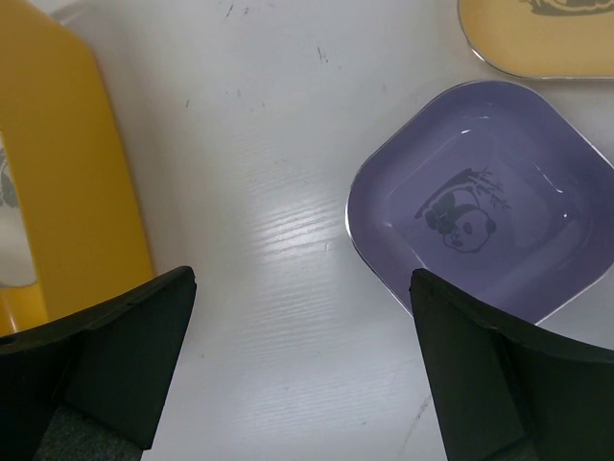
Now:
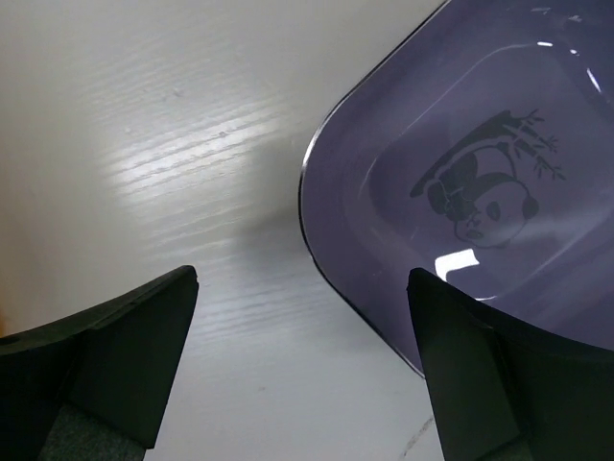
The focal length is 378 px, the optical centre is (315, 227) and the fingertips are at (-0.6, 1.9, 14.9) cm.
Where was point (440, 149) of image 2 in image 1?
[431, 190]
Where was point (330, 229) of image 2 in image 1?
[365, 230]
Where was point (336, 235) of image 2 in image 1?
[369, 235]
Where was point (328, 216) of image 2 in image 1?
[364, 223]
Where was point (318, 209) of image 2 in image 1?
[358, 217]
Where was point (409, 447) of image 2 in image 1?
[422, 410]
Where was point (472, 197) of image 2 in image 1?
[453, 219]
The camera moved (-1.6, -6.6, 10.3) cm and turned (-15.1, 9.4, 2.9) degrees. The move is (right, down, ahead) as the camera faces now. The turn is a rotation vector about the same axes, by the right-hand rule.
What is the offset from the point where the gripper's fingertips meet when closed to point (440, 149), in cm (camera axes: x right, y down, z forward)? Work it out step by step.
Match in image 1: (431, 190)
Lens distortion: small
Without the rotation = (431, 190) rotated by (15.1, -9.4, -2.9) degrees = (366, 83)
Parallax in x = 366 − 440 = -74 px
Pixels from centre = 366 − 315 = 51 px
Depth = (focal length × move right − pixels from centre × move ahead) ÷ parallax = (378 × (-1.6) − 51 × 10.3) ÷ (-74) = (-604.8 − 525.3) ÷ (-74) = -1130.1 ÷ (-74) = 15.3 cm
Right of the camera = (x − centre x) × depth ÷ focal length = (440 − 315) × 15.3 ÷ 378 = 5.1 cm
Down from the camera = (y − centre y) × depth ÷ focal length = (149 − 227) × 15.3 ÷ 378 = -3.2 cm
From the fingertips = (right, down, depth) − fingertips = (5.1, -3.2, 15.3) − (-0.6, 1.9, 14.9) = (5.7, -5.1, 0.4) cm
Is that point where the fingertips would close? no
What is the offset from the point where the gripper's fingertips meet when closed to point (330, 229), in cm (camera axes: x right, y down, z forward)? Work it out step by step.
Match in image 1: (365, 230)
Lens distortion: small
Without the rotation = (365, 230) rotated by (15.1, -9.4, -2.9) degrees = (300, 127)
Parallax in y = 127 − 229 = -102 px
Pixels from centre = 127 − 227 = -100 px
Depth = (focal length × move down − pixels from centre × move ahead) ÷ parallax = (378 × (-6.6) − (-100) × 10.3) ÷ (-102) = (-2494.8 − (-1030)) ÷ (-102) = -1464.8 ÷ (-102) = 14.4 cm
Right of the camera = (x − centre x) × depth ÷ focal length = (330 − 315) × 14.4 ÷ 378 = 0.6 cm
Down from the camera = (y − centre y) × depth ÷ focal length = (229 − 227) × 14.4 ÷ 378 = 0.1 cm
From the fingertips = (right, down, depth) − fingertips = (0.6, 0.1, 14.4) − (-0.6, 1.9, 14.9) = (1.2, -1.8, -0.5) cm
Is that point where the fingertips would close? maybe
